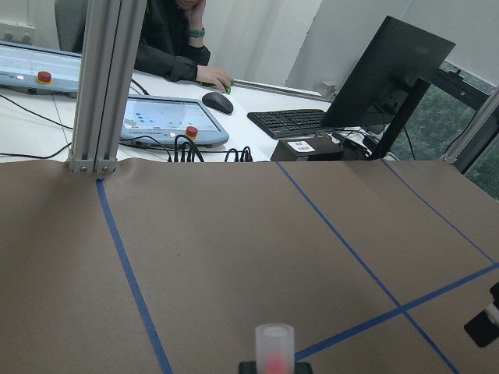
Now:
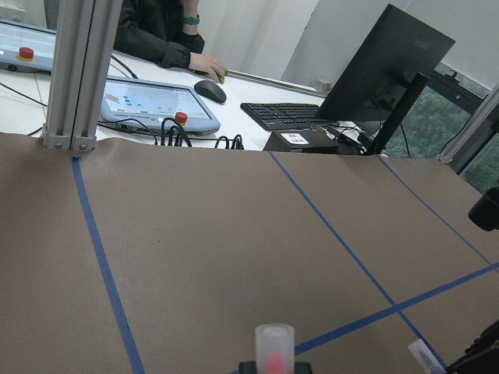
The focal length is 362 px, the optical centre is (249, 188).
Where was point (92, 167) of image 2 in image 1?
[114, 187]
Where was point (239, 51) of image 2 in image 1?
[244, 57]
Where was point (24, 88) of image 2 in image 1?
[44, 110]
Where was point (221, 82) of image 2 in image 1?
[228, 92]
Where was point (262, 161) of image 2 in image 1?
[270, 172]
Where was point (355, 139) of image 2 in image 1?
[360, 142]
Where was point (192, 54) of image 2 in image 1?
[198, 66]
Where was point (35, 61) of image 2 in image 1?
[53, 84]
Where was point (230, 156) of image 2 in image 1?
[240, 168]
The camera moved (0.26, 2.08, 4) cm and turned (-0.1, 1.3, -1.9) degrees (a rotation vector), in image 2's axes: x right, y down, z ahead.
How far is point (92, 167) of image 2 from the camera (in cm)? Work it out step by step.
In image 1: (114, 187)
Lens distortion: small
Without the rotation = (114, 187) rotated by (0.1, -1.3, 1.9) degrees = (105, 182)
Shift in y = 182 − 167 = 15 px
Pixels from centre = 182 − 188 = -6 px
Depth = (focal length × move down − pixels from centre × move ahead) ÷ shift = (362 × 2.08 − (-6) × 4) ÷ 15 = (752.96 − (-24)) ÷ 15 = 776.96 ÷ 15 = 51.8 cm
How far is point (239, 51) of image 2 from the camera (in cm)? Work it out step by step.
In image 1: (244, 57)
Lens distortion: small
Without the rotation = (244, 57) rotated by (0.1, -1.3, 1.9) degrees = (240, 56)
Shift in y = 56 − 51 = 5 px, too small to triangulate
Depth by eye ≈ 251.3 cm
